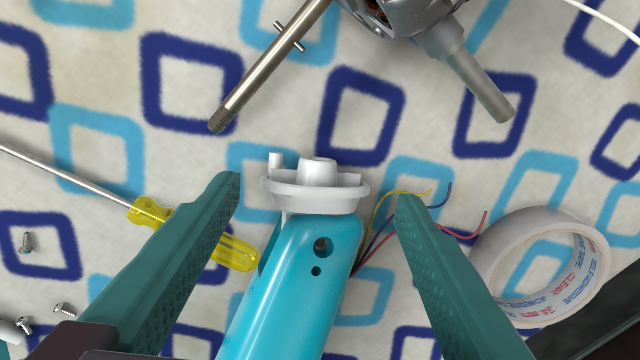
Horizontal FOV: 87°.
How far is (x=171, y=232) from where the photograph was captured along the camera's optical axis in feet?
0.35

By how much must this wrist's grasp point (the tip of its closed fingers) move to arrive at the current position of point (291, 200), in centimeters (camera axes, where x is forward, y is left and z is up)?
(0.5, 1.4, -0.2)

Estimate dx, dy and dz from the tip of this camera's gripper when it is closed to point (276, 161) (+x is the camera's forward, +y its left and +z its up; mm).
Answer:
(18, 23, 19)

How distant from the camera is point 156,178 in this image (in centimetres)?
20.1

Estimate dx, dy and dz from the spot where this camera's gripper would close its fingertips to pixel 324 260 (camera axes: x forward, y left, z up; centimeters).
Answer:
(0.9, -0.3, -3.4)

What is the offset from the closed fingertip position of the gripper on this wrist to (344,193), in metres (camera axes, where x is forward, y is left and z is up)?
(0.006, -0.013, 0.002)

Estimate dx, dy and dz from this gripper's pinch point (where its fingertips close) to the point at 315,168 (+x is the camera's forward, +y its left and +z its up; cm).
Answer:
(1.0, 0.2, 1.5)

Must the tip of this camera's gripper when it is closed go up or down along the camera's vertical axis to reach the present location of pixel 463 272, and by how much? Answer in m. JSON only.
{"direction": "down", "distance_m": 0.021}

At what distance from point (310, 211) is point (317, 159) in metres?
0.03

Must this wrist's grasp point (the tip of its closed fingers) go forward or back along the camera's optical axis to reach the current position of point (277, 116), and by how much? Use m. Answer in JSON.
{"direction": "forward", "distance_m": 0.024}

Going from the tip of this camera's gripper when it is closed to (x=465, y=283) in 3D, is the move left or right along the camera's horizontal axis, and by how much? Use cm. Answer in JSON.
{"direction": "right", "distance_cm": 4.6}

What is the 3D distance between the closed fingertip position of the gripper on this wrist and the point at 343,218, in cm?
2.2

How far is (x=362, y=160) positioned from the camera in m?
0.21

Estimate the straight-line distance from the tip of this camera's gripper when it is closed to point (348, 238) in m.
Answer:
0.03

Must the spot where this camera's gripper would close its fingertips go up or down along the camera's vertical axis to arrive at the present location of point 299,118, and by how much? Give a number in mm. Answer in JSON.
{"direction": "up", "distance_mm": 44}

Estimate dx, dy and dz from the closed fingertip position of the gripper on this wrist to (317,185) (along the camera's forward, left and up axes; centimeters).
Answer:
(1.2, 0.1, 0.6)

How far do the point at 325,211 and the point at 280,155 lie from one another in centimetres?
4.0

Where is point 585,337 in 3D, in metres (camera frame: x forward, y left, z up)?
(0.481, -0.381, -0.226)

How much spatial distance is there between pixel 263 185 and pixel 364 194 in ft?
0.18

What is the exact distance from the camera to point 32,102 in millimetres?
179
